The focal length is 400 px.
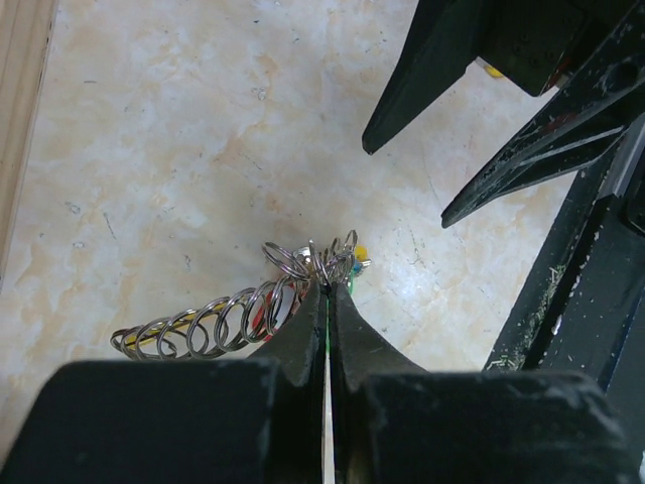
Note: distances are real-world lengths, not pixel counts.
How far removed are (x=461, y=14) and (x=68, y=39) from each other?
26.9cm

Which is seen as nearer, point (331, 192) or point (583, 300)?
point (331, 192)

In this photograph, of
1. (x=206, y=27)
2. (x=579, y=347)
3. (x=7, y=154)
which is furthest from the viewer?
(x=579, y=347)

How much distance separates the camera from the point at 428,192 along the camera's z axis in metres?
0.32

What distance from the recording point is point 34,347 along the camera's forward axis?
238mm

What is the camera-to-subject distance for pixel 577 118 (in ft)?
0.43

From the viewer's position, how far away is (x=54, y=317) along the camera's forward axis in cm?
24.3

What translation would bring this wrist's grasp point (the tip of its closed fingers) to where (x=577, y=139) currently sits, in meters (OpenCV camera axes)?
(0.098, -0.060, 0.005)

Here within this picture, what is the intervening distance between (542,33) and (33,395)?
0.33m

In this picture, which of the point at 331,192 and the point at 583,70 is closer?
the point at 583,70

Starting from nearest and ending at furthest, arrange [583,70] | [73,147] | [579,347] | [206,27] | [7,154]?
[583,70]
[7,154]
[73,147]
[206,27]
[579,347]

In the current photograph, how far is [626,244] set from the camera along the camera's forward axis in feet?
1.17

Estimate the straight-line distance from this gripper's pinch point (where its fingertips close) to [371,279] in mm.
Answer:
151

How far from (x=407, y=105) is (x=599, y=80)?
0.250 ft

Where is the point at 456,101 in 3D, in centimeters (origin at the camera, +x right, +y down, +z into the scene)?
(11.3, -12.4, 34.5)

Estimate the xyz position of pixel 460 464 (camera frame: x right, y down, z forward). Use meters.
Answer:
(0.010, 0.017, 0.029)

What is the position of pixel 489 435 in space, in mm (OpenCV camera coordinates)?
(13, 15, 30)

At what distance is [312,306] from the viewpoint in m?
0.12

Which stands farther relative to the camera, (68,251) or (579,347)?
(579,347)

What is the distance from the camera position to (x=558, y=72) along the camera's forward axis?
0.560 feet

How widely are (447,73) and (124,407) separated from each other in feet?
0.64

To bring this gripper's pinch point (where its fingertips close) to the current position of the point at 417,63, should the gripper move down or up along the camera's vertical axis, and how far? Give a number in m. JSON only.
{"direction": "up", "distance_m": 0.094}

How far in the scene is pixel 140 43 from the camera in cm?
28.6

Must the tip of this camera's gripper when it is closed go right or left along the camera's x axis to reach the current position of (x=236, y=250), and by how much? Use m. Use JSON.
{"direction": "left", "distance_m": 0.065}

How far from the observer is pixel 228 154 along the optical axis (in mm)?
287

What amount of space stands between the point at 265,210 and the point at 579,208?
11.98 inches

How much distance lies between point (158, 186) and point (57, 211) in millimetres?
64
